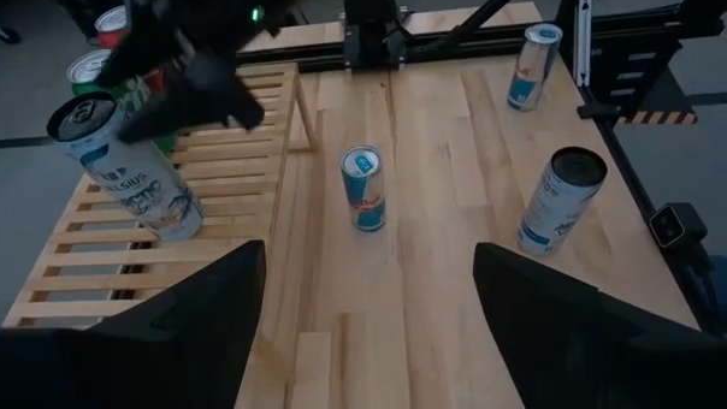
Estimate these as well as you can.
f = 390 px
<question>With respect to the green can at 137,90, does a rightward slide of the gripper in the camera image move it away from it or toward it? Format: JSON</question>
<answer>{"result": "away from it"}</answer>
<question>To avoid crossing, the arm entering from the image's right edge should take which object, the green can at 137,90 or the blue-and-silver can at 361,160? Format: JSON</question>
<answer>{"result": "the blue-and-silver can"}</answer>
